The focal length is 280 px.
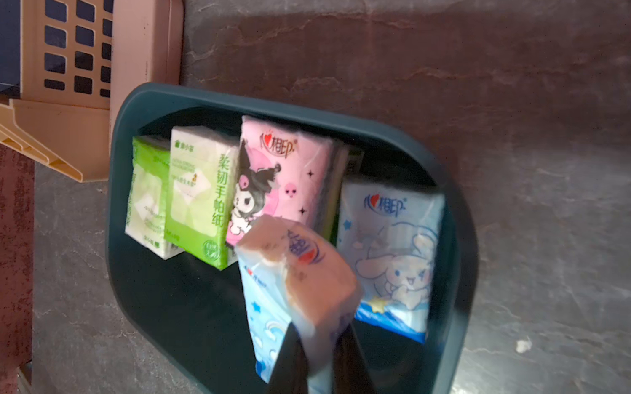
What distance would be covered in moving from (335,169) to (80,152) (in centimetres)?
26.5

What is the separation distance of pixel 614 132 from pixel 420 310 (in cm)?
11.5

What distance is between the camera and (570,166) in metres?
0.13

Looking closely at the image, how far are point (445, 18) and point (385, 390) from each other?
0.681ft

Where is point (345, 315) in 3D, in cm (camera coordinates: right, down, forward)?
(0.9, 3.2, 8.5)

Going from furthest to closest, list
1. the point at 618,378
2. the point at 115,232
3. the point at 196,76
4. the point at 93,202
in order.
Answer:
the point at 93,202 → the point at 196,76 → the point at 115,232 → the point at 618,378

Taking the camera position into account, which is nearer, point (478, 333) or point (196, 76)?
point (478, 333)

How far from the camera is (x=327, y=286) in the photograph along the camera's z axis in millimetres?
87

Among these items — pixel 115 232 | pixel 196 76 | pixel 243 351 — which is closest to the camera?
pixel 243 351

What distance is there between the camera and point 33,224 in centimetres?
53.7

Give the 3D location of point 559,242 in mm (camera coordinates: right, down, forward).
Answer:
(118, 20, 137)

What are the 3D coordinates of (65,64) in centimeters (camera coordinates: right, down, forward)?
(-22.2, -11.0, 24.7)

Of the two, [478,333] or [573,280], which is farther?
[478,333]

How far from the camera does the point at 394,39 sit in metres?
0.16

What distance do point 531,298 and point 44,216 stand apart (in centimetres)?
62.4

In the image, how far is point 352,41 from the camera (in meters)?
0.18

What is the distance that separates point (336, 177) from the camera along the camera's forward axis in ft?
0.52

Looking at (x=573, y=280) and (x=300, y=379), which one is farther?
(x=573, y=280)

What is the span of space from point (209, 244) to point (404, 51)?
0.523 ft

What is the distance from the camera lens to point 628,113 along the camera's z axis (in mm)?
119

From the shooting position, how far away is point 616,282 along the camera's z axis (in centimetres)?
12.9

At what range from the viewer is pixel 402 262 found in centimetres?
14.2

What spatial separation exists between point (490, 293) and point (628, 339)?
54mm
